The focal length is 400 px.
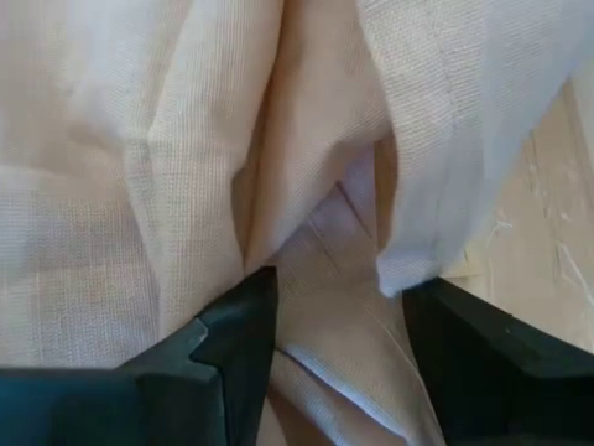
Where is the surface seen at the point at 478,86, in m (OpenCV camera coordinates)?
(0.034, -0.026, 0.076)

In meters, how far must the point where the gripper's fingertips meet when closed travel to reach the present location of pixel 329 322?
0.009

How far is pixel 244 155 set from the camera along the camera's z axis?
9.7 centimetres

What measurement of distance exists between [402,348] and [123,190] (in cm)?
8.7

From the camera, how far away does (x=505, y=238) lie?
126 millimetres

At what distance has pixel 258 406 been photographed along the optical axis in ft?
0.274

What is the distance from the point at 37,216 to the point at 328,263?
77mm

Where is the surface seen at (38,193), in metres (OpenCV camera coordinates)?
(-0.066, -0.007, 0.104)

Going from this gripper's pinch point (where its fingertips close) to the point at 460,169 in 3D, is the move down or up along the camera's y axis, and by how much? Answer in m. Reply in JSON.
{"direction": "up", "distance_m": 0.030}

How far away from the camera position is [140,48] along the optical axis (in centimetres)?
11.2

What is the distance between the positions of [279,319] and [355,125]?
0.054 meters

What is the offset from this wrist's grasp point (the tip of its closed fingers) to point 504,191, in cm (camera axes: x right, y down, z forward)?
(5.5, -2.9, 2.1)

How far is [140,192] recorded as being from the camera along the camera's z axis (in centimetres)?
9.8

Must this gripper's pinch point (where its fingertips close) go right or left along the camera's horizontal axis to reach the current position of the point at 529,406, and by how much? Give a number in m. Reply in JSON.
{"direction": "right", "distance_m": 0.021}

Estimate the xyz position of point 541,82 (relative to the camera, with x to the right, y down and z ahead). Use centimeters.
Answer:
(5.3, -3.0, 8.6)

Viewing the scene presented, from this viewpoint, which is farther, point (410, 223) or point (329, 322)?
point (329, 322)

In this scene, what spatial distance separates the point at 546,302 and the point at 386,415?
63 millimetres

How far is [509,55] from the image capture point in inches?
3.05

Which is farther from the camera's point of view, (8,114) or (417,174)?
(8,114)

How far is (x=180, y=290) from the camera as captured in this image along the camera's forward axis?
9.2cm

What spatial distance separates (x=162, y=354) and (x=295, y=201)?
5.1 centimetres

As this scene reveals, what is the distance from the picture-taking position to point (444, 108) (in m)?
0.075

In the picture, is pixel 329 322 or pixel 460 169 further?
pixel 329 322

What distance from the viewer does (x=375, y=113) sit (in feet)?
0.273

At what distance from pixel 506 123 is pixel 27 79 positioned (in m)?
0.123
